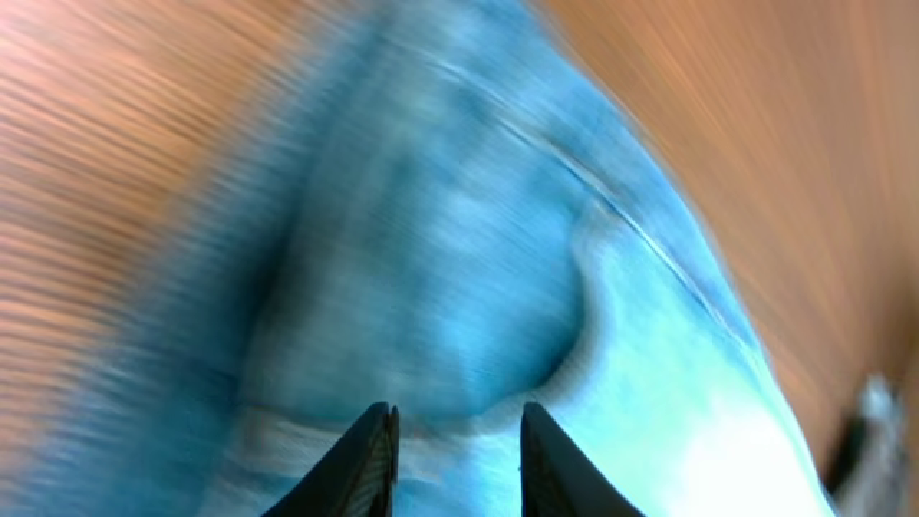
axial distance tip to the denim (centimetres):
5.3
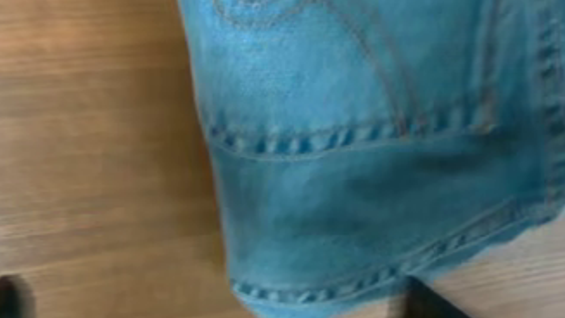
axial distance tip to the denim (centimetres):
14.6
